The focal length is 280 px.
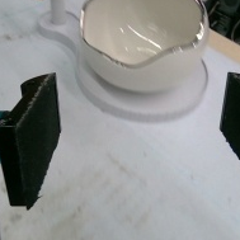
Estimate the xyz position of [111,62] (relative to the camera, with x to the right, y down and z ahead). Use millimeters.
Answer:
(-8, -53, 255)

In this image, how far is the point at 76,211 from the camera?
0.232 meters

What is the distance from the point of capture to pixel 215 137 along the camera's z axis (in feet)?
0.978

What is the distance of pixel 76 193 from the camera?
0.242m

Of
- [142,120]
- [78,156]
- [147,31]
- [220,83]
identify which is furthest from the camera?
[220,83]

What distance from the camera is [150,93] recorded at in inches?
12.30

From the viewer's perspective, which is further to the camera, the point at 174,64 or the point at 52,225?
the point at 174,64

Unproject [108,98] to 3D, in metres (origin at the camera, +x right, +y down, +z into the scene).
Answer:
(-0.013, -0.024, 0.302)

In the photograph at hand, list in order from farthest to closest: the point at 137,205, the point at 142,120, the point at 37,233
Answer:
1. the point at 142,120
2. the point at 137,205
3. the point at 37,233

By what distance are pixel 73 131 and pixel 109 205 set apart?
0.281 feet

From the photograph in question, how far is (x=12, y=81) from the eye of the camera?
12.62 inches

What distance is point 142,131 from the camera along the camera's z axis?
0.963 feet

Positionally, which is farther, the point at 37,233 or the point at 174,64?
the point at 174,64

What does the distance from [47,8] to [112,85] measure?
0.215m

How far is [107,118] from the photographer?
0.299 metres

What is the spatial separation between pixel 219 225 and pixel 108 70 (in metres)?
0.170

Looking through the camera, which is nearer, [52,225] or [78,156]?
[52,225]

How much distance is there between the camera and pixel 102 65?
26.8cm

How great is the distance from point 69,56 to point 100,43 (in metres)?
0.070

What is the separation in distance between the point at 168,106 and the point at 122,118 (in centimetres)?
5.2

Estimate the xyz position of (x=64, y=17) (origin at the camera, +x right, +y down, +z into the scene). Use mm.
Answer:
(-79, -146, 384)

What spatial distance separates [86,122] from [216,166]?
13.9 cm

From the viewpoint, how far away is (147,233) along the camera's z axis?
227 mm
